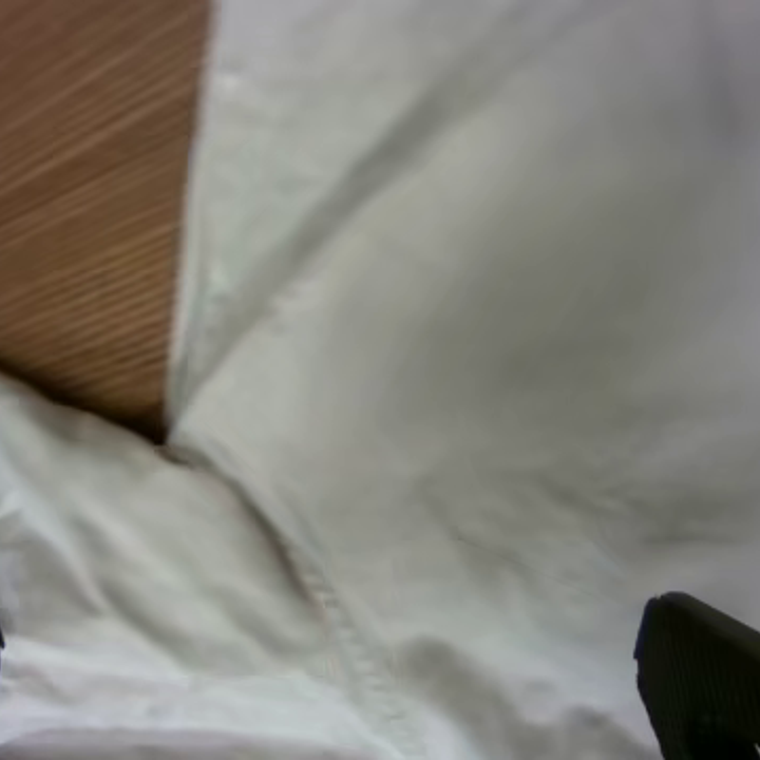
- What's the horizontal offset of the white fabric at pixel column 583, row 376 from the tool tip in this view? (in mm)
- Right by 85 mm
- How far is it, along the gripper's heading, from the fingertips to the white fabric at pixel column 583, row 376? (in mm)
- 129 mm
